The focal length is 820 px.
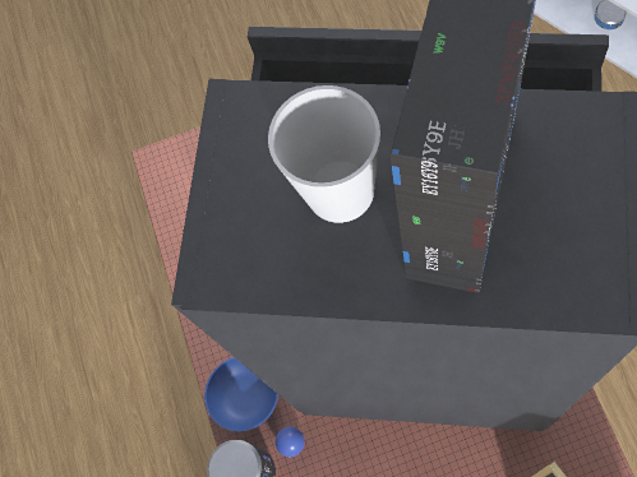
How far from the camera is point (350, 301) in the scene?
62.8 cm

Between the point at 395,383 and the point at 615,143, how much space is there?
370mm

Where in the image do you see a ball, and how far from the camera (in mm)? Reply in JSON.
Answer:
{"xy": [290, 441], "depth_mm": 1172}

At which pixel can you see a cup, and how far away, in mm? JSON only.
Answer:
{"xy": [328, 149], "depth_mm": 648}

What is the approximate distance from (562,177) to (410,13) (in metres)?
1.871

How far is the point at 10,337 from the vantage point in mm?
2231

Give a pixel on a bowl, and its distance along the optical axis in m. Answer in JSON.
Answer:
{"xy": [238, 397], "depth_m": 1.243}

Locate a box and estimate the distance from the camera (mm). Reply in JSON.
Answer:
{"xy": [465, 100], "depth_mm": 424}

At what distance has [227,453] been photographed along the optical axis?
3.646 ft

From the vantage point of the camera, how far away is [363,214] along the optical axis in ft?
2.135

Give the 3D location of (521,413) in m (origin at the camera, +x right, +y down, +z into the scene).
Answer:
(0.255, 0.221, 1.018)

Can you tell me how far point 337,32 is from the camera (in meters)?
0.731

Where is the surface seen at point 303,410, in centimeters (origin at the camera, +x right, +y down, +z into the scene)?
(-2.1, 24.4, 117.1)

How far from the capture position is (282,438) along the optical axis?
1176 millimetres

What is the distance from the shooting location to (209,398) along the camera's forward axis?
1.228m

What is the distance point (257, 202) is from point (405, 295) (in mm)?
143

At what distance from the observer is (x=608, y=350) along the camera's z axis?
64.1 centimetres
